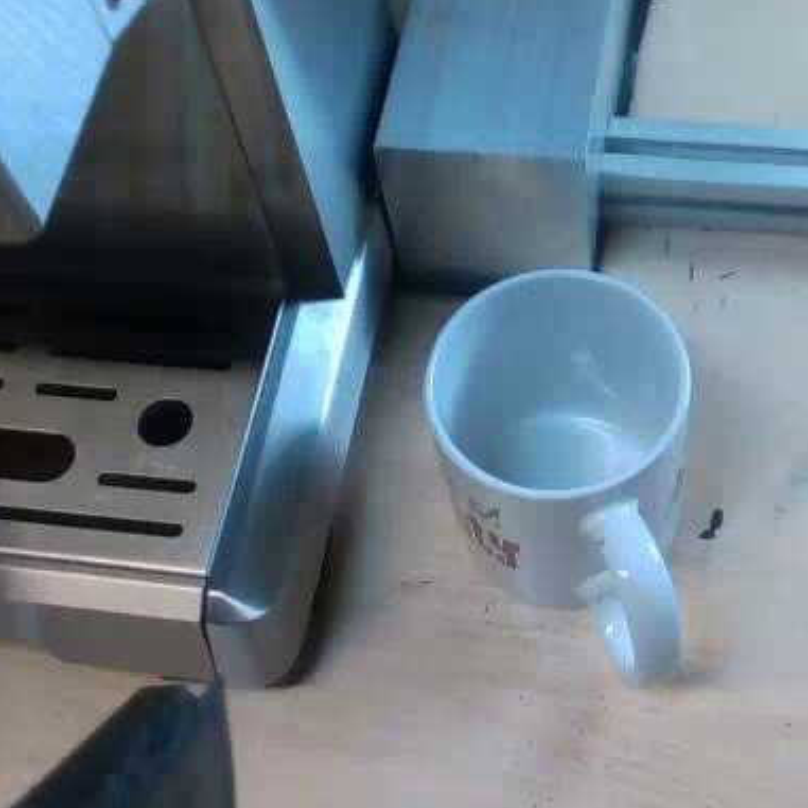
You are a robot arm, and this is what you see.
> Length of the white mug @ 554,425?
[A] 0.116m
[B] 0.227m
A
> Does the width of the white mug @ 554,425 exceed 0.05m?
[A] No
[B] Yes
B
